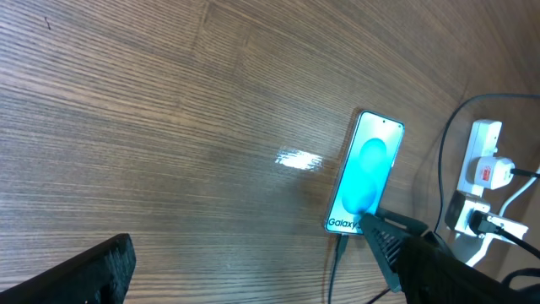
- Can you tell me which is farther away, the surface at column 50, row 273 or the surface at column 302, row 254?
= surface at column 302, row 254
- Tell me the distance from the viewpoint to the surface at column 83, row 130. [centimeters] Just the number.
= 18.0
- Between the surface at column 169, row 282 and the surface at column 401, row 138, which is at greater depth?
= surface at column 401, row 138
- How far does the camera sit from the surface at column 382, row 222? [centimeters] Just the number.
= 29.6
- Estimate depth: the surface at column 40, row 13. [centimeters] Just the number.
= 15.6
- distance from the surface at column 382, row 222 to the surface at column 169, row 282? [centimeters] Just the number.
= 22.2
